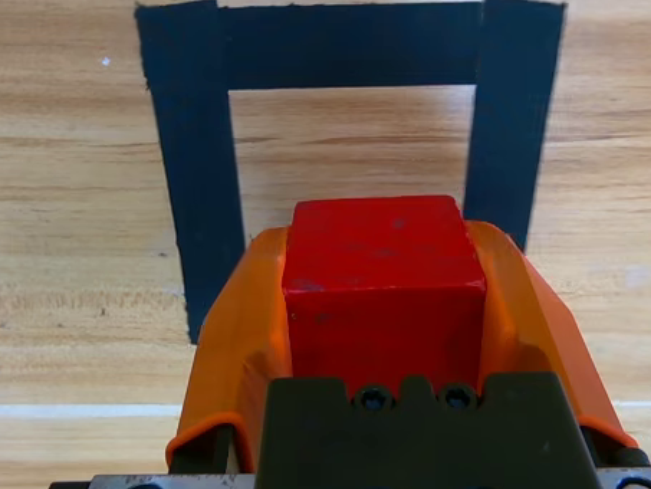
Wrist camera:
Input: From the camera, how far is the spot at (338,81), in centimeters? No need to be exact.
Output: 14 cm.
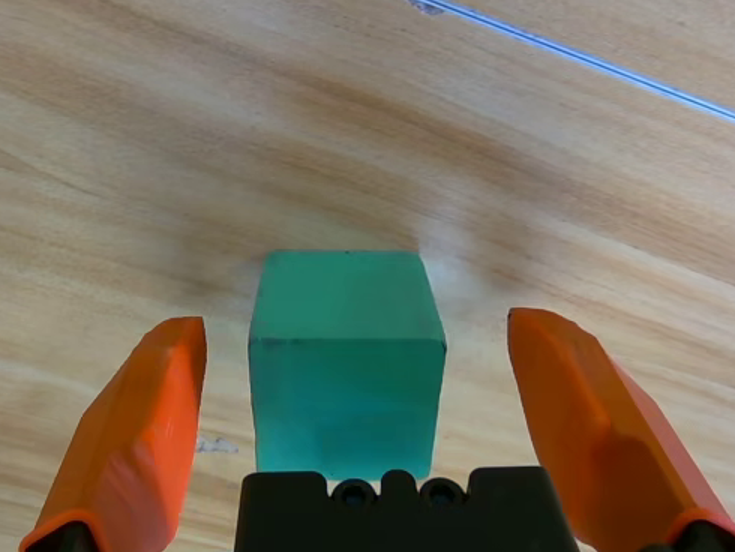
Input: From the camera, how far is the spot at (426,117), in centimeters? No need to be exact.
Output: 14 cm.
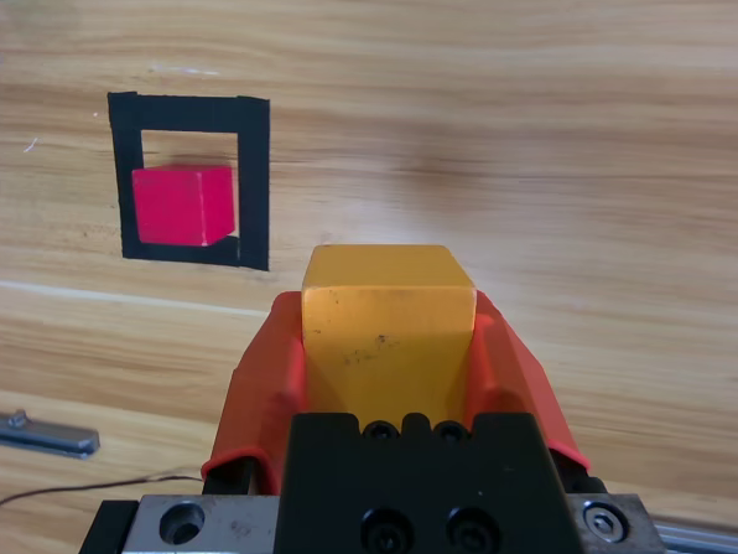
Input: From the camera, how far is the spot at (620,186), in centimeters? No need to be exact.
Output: 26 cm.
